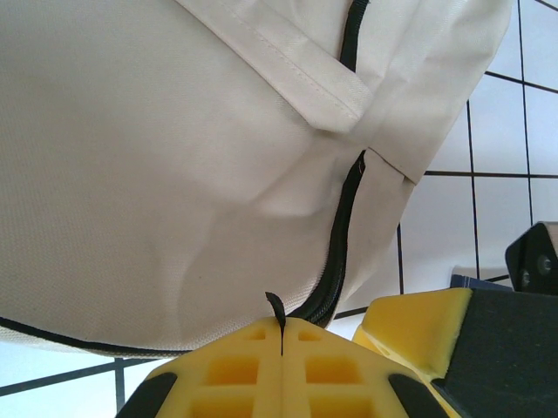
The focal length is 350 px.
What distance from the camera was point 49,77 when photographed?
13.9 centimetres

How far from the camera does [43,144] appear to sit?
0.441ft

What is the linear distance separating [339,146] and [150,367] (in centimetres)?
16.5

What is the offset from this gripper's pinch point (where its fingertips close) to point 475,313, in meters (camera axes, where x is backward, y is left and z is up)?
(-0.019, -0.064, 0.000)

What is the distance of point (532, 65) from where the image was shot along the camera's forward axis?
0.38m

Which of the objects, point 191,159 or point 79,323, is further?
point 191,159

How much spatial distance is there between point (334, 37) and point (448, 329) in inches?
6.79

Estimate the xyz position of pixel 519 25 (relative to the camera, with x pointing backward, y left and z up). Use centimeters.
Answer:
(-36.6, -25.9, 19.8)

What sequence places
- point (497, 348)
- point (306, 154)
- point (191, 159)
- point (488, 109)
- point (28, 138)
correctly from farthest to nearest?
point (488, 109)
point (306, 154)
point (191, 159)
point (28, 138)
point (497, 348)

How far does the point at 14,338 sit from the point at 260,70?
16.6 centimetres

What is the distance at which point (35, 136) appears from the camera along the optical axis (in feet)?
0.44

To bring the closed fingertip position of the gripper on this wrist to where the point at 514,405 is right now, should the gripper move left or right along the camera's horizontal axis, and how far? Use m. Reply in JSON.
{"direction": "right", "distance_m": 0.067}

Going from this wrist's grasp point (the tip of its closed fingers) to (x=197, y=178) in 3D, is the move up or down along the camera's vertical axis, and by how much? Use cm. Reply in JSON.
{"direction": "up", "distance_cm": 5.0}

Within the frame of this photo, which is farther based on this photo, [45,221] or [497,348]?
[45,221]

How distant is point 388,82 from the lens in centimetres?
24.3

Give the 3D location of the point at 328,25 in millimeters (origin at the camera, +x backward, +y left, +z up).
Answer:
(-203, -30, 110)

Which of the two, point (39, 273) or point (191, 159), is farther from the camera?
point (191, 159)

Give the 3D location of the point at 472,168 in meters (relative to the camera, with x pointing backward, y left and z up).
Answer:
(-0.315, -0.180, 0.039)

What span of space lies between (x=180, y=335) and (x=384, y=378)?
0.390 ft

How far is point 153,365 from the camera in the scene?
0.18 metres

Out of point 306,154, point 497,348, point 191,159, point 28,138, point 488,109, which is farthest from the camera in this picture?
point 488,109

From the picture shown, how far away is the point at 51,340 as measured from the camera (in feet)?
0.44

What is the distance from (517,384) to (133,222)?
5.96 inches

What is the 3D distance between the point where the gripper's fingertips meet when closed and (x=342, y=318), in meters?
0.15

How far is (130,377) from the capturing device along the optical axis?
0.17 m

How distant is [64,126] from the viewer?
0.14m

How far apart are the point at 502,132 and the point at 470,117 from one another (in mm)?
53
